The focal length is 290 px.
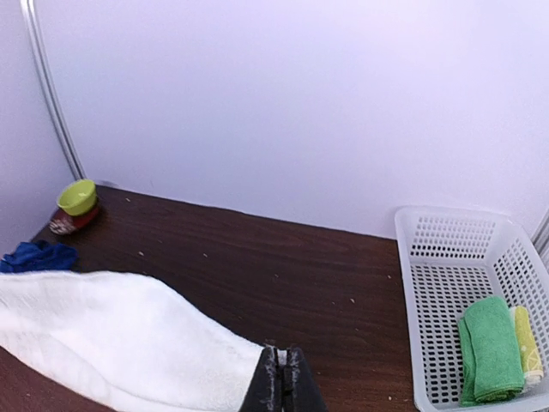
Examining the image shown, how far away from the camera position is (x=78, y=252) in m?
0.54

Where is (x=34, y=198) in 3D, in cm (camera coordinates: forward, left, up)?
(61.2, 68.0, 1.5)

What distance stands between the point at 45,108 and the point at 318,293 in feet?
2.72

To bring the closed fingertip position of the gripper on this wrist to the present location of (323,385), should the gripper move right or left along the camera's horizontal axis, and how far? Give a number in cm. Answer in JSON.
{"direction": "right", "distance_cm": 5.9}

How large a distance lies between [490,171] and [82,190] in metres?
0.91

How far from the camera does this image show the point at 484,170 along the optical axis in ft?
1.32

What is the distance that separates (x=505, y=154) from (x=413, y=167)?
169 mm

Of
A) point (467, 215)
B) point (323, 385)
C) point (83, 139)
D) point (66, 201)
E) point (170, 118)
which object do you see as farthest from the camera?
point (83, 139)

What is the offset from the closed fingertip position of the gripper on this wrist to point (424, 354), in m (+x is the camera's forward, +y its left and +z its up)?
(0.262, -0.214, -0.167)

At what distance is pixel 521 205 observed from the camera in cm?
40.9

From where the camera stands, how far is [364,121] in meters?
0.43

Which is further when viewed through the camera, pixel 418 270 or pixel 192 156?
pixel 192 156

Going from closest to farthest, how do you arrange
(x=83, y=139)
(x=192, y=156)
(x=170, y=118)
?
(x=170, y=118), (x=192, y=156), (x=83, y=139)

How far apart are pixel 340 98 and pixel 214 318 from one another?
395 millimetres

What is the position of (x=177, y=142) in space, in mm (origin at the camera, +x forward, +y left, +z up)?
(571, 211, 127)

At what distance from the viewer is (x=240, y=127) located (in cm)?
50.7

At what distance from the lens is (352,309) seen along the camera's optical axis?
1.420 feet

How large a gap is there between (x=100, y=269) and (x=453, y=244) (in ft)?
2.24

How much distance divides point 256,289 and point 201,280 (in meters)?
0.10

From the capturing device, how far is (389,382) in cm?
33.0

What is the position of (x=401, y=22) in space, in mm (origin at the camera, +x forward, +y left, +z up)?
(322, -169, 249)

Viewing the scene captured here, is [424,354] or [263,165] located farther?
[263,165]

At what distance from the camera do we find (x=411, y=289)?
34.0cm

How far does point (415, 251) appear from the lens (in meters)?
0.49

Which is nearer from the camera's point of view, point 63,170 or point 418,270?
point 418,270

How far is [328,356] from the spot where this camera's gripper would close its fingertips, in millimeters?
332

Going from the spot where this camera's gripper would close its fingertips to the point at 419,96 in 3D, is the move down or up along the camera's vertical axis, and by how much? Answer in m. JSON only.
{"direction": "up", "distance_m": 0.214}
